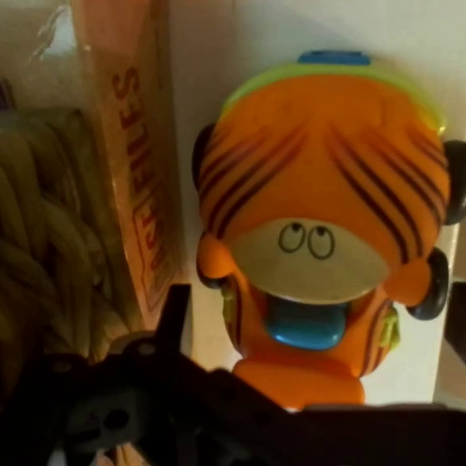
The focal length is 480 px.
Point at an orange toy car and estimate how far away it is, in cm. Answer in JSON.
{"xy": [329, 176], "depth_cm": 13.3}
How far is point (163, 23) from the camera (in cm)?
17.3
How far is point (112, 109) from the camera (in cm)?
14.9
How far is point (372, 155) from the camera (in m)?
0.132
